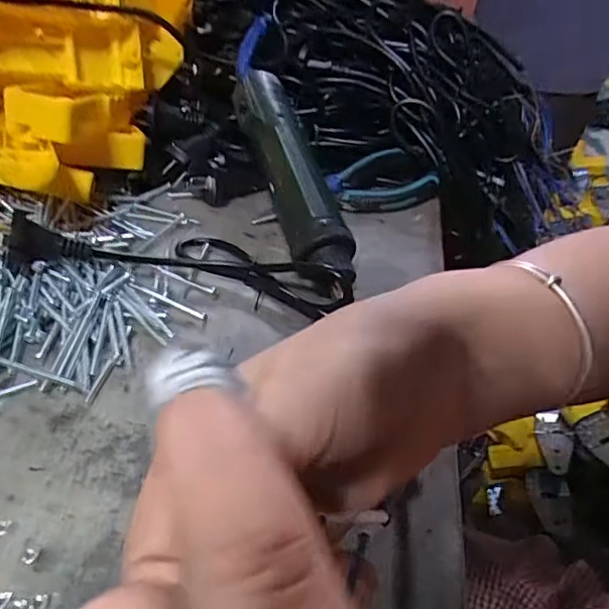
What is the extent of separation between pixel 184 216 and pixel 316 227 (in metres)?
0.123

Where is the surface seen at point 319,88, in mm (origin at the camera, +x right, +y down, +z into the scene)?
(13, -198, 514)

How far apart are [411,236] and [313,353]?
0.988ft

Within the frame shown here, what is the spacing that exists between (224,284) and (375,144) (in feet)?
0.721

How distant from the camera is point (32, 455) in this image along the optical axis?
264mm

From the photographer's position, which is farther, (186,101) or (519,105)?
(519,105)

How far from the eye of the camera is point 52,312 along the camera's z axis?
32.4cm

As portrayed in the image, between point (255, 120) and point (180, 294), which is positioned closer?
point (180, 294)

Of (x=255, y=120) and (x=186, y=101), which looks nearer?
(x=255, y=120)

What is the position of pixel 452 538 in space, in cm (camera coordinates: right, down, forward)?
(6.4, 10.1, 24.2)

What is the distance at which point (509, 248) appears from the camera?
548mm

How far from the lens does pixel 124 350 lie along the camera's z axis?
313 mm

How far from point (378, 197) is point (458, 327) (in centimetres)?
28.6

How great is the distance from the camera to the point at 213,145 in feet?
1.517

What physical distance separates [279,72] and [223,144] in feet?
0.391

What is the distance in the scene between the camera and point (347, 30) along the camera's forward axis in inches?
19.75

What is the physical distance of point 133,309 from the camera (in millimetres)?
341

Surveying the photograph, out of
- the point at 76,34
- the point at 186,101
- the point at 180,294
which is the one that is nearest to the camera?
the point at 180,294

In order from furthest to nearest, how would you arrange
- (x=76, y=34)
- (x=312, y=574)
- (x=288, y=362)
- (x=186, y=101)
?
(x=186, y=101), (x=76, y=34), (x=288, y=362), (x=312, y=574)

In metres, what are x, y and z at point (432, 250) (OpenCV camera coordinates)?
(0.098, -0.041, 0.430)

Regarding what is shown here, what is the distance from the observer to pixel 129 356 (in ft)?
1.026

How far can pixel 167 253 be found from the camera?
39.4 cm

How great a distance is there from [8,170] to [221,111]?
0.216 m
